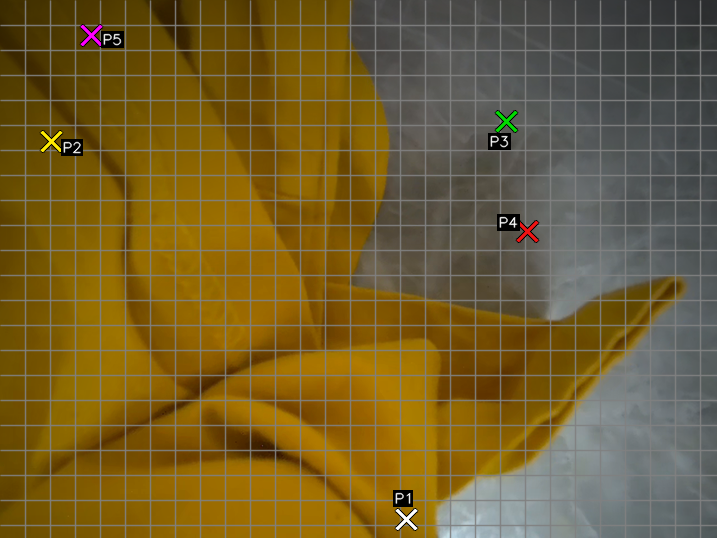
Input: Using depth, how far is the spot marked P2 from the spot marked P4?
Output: ~12.9cm.
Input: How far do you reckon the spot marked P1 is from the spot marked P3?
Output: ~10.9cm.
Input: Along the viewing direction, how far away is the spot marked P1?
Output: ~6.1cm.
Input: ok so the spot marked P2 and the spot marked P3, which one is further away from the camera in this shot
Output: The spot marked P3.
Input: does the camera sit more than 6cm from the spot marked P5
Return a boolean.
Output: True
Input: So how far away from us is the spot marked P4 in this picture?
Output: ~12.2cm.
